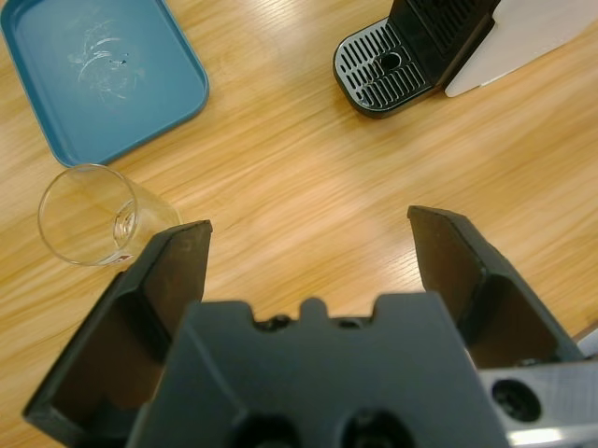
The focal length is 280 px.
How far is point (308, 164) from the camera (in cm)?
28.0
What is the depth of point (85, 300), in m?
0.265
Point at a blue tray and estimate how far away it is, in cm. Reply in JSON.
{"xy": [103, 75], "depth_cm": 28.4}
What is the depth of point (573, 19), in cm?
22.9
